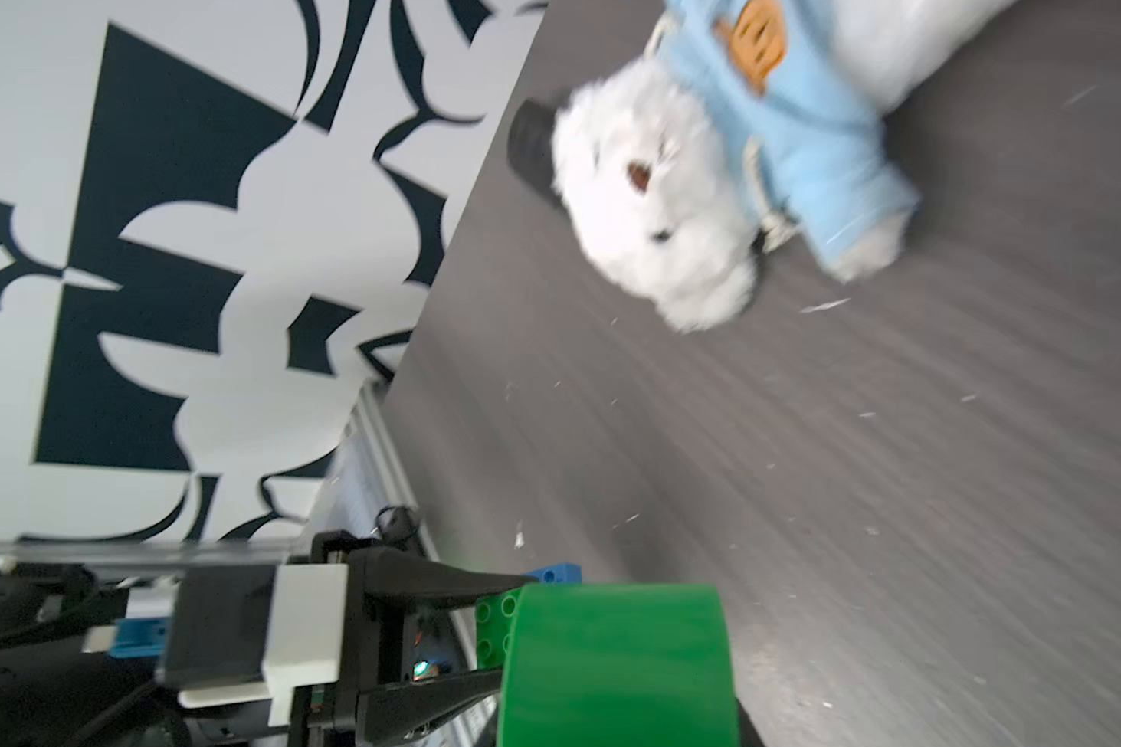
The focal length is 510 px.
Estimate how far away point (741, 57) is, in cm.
22.2
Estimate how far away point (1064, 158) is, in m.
0.21
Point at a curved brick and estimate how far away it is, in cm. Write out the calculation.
Location: (621, 676)
Edge pixels: (498, 732), (739, 732)
Span in the image = 739 - 498 = 241 px
Real span ≈ 3.2 cm
Depth = focal length × real span / span in the image = 510 × 3.2 / 241 = 6.8 cm
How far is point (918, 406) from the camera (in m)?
0.24
